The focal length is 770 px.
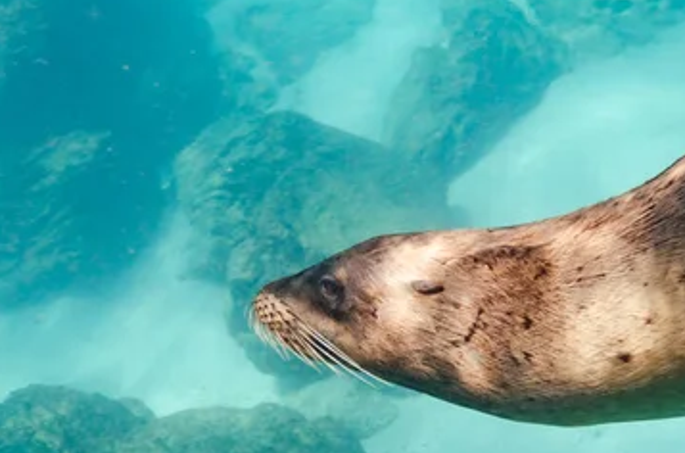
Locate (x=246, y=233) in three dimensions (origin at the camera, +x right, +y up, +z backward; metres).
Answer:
(-1.58, -0.11, -12.77)

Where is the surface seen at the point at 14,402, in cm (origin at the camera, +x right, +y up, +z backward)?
(-460, -246, -1089)

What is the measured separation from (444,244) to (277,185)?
10.8 meters

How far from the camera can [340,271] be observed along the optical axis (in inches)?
101

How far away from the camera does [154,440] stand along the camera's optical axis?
357 inches

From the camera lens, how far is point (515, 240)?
7.07ft

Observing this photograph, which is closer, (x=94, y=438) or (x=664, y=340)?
(x=664, y=340)

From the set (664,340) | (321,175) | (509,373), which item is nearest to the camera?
(664,340)

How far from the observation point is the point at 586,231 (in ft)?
6.47

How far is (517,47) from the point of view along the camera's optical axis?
16.3 m

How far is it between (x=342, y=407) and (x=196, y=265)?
16.7 ft

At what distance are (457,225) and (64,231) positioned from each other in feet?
31.4

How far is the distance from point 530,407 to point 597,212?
1.81 feet

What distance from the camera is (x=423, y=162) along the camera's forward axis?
47.2 feet

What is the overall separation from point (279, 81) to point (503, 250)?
1904 cm

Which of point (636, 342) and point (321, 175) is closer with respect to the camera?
point (636, 342)

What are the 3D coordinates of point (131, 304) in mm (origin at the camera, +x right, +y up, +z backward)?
(-4383, -1616, -16105)

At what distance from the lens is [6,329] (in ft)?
57.3

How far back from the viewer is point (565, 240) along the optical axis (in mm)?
2013

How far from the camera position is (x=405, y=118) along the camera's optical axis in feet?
52.3

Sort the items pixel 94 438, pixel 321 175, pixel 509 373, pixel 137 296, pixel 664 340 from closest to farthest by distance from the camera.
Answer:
pixel 664 340 → pixel 509 373 → pixel 94 438 → pixel 321 175 → pixel 137 296

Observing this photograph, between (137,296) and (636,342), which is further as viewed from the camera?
(137,296)

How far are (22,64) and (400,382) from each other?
19.9 m
